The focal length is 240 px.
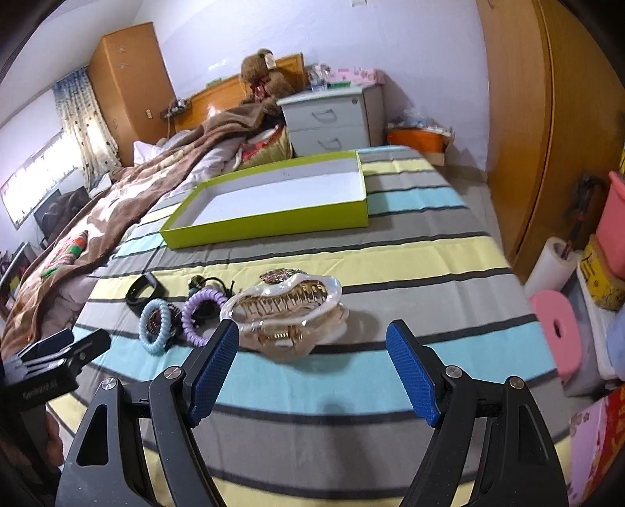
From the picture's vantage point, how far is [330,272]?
0.708ft

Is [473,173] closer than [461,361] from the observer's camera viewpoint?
No

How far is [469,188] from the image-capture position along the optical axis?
1111 mm

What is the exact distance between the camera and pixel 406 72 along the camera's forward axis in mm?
931

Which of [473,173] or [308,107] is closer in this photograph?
[308,107]

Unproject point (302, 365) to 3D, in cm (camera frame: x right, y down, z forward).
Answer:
(-0.6, 7.3, 15.8)

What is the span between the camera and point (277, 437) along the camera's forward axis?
122 millimetres

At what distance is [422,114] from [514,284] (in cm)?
127.7

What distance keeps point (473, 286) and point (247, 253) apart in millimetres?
229

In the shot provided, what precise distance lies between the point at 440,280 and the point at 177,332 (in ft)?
0.78

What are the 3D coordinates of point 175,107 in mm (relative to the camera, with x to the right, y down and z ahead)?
(-1206, -1387, 1564)

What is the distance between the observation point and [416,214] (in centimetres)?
24.7

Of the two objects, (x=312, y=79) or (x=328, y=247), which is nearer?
(x=328, y=247)

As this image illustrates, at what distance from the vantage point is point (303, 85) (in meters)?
1.14

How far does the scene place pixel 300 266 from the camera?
0.23 m

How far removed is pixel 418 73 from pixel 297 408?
4.861ft

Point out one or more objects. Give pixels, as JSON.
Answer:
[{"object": "purple spiral hair tie", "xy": [201, 314]}]

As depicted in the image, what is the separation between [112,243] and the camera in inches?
20.80
